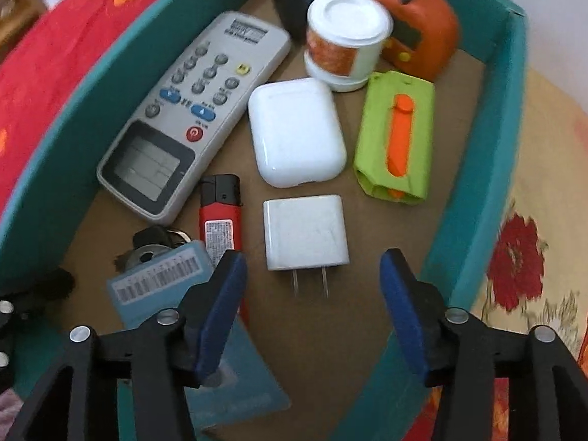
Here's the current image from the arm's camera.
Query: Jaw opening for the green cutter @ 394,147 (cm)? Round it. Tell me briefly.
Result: The green cutter @ 394,147 is roughly 4 centimeters across.
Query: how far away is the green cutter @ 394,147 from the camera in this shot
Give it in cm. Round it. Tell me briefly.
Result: Looking through the camera, the green cutter @ 394,147 is about 15 centimeters away.
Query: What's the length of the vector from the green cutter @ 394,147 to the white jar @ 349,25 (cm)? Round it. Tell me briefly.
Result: The green cutter @ 394,147 and the white jar @ 349,25 sit about 6 centimeters from each other.
